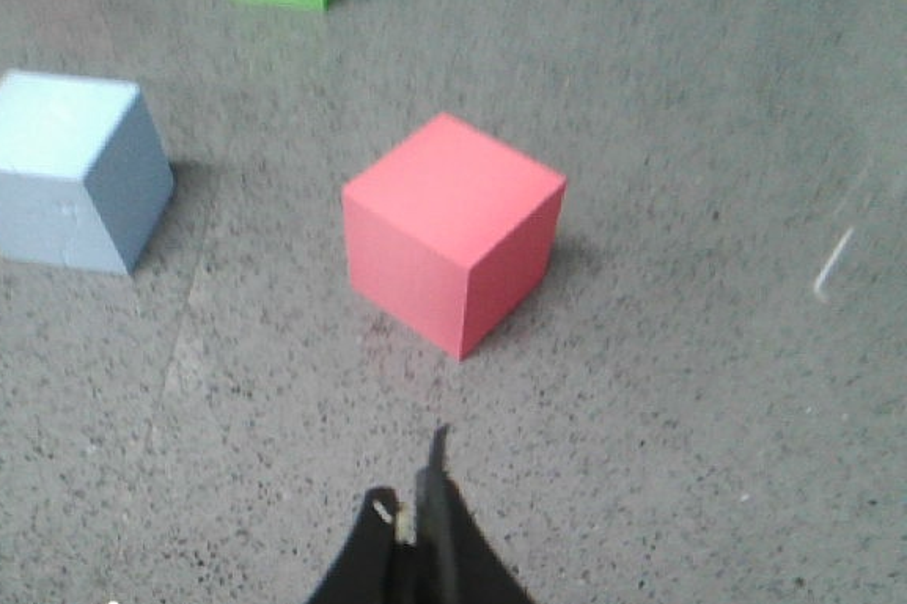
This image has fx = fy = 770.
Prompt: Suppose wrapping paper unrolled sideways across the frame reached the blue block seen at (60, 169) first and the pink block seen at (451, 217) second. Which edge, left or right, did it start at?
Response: Left.

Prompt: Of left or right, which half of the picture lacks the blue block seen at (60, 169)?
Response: Right.

